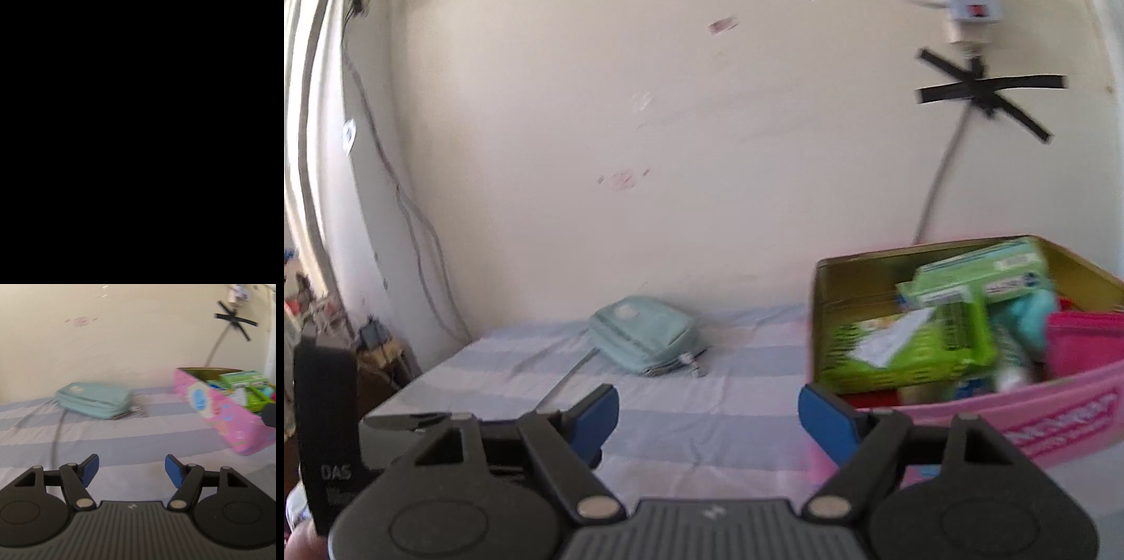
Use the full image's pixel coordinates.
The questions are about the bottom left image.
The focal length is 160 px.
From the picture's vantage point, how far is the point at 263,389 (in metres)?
0.29

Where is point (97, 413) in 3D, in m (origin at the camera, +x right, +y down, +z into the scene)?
(-0.080, -0.016, 0.304)

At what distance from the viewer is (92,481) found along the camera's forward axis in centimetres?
18.1

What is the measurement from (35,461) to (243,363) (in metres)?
0.69

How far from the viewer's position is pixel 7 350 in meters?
0.31

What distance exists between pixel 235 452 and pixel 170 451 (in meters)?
0.11

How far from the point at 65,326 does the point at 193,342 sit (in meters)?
0.37

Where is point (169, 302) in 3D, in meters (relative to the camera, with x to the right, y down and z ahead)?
(0.091, -0.326, 0.337)

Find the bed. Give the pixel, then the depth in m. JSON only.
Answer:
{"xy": [114, 437], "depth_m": 0.256}

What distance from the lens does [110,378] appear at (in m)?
0.43

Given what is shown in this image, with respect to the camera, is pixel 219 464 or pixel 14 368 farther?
pixel 14 368

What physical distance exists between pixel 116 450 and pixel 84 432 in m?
0.08

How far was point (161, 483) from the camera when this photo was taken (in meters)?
0.18

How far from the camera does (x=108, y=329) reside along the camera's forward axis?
357 millimetres

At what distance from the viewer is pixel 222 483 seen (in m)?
0.07

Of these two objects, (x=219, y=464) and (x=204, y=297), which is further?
(x=204, y=297)

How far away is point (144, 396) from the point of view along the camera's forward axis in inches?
15.65

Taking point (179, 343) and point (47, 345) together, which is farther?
point (179, 343)
